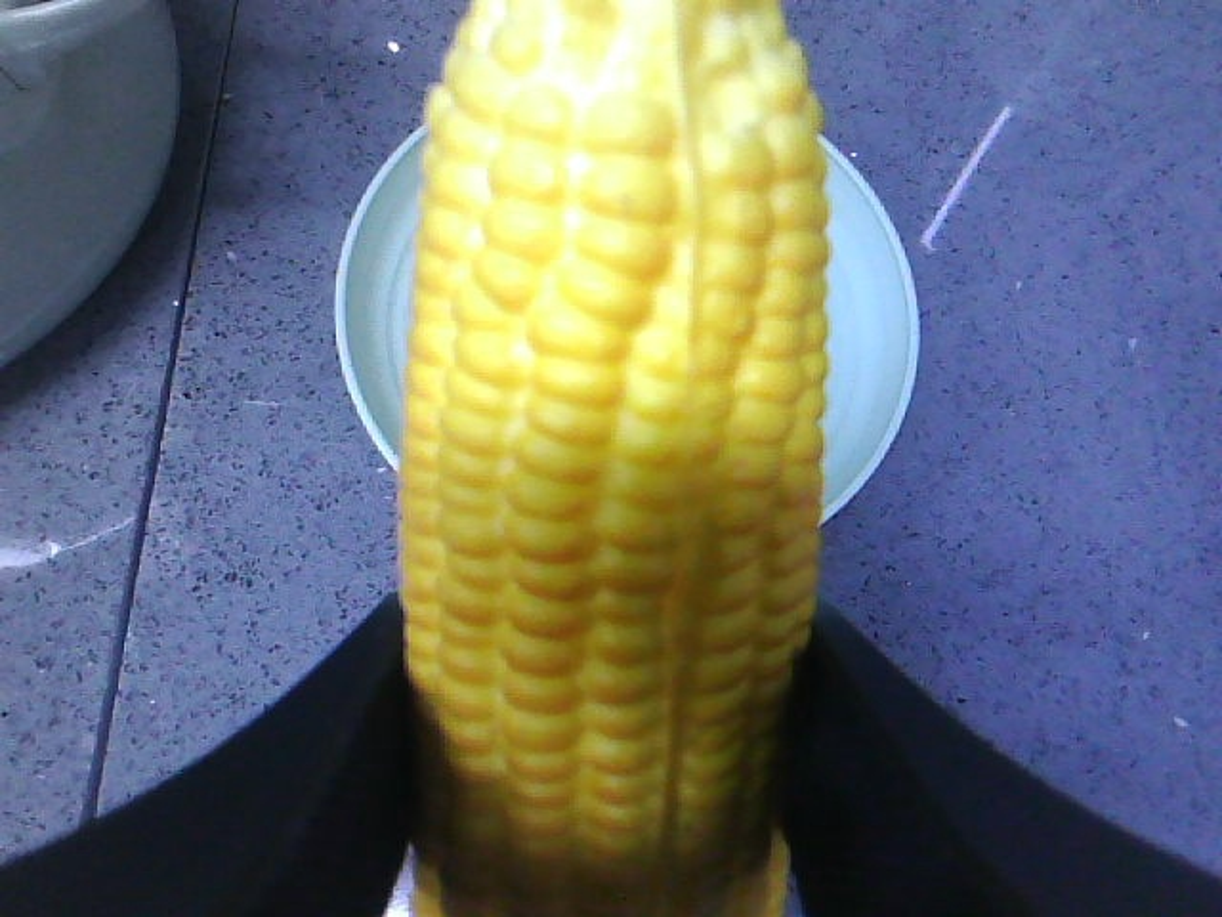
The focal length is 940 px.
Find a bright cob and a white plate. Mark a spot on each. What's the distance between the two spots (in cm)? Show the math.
Bright cob: pixel (613, 444), depth ≈ 8.3 cm
White plate: pixel (871, 297), depth ≈ 33.9 cm
Gap across the image ≈ 10.4 cm
Depth gap = 33.9 − 8.3 = 25.6 cm
Distance = √(gap across the image² + depth gap²) = √(10.4² + 25.6²) = 27.6 cm
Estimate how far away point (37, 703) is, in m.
0.28
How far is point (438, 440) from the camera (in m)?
0.09
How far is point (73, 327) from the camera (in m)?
0.32
